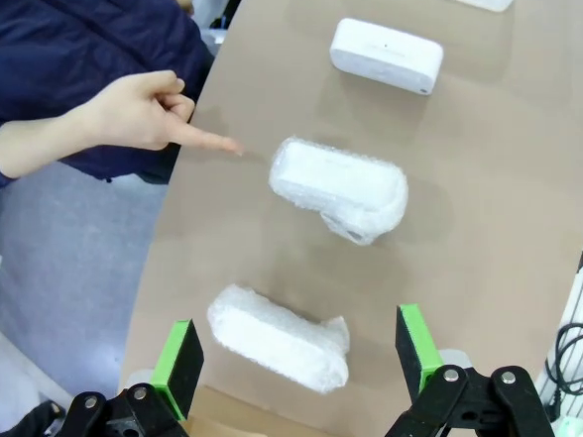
What's the range from the camera to the point at 561,312?
A. 38.2 cm
B. 262.4 cm
C. 72.6 cm
D. 138.1 cm
A
What is the true 3D distance from the point at 281,233 to the point at 498,259?
A. 28.8 cm
B. 51.7 cm
C. 16.0 cm
D. 8.9 cm
A
How far is the point at 161,240 from me, looking through this camera?
A. 51.0 cm
B. 94.0 cm
A
how much farther is the point at 37,287 compared to the point at 297,380
A. 291.6 cm
B. 136.6 cm
B
If I'm looking through this camera, how far away is the point at 498,259?
A. 73.5 cm
B. 22.8 cm
C. 132.0 cm
D. 40.9 cm
D
i need the depth for the point at 281,233
A. 32.9 cm
B. 47.2 cm
C. 23.0 cm
B
How far is the point at 561,312 away from the point at 486,104?
A. 30.4 cm
B. 15.7 cm
A
Give me the range from the camera to the point at 486,104.
A. 23.2 cm
B. 76.3 cm
C. 42.1 cm
C
